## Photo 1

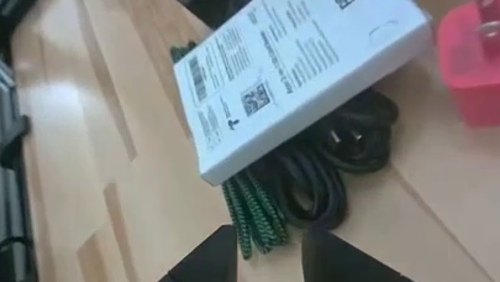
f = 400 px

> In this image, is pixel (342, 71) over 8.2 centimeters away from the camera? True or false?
true
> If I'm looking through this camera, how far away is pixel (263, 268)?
roughly 20.6 centimeters
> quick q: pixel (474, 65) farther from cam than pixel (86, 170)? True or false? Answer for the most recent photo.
false
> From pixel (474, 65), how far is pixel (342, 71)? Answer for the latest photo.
roughly 4.8 centimeters
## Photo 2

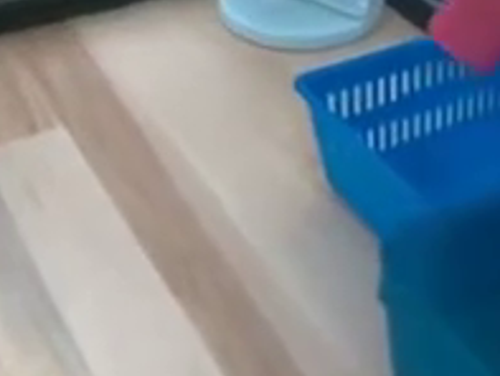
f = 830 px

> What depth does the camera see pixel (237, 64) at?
roughly 49.9 centimeters
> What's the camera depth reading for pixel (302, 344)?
roughly 33.3 centimeters
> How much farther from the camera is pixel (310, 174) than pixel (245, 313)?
roughly 7.1 centimeters
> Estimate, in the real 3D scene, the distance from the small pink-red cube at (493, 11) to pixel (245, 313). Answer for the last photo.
roughly 15.6 centimeters
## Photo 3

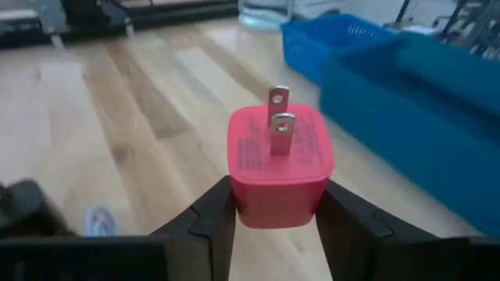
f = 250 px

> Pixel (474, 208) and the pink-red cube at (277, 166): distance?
roughly 21.5 centimeters
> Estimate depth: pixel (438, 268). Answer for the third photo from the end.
roughly 16.1 centimeters
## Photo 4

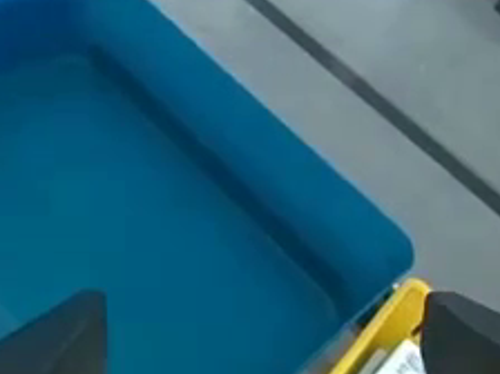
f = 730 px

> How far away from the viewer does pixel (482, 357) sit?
roughly 9.1 centimeters
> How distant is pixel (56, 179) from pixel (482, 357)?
roughly 33.5 centimeters
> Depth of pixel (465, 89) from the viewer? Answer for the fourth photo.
roughly 228.4 centimeters
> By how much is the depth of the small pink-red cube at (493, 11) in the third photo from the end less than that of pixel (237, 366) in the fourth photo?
6.7 centimeters
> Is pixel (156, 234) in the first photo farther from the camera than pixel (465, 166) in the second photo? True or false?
false
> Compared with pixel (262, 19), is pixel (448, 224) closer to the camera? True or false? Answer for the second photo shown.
true
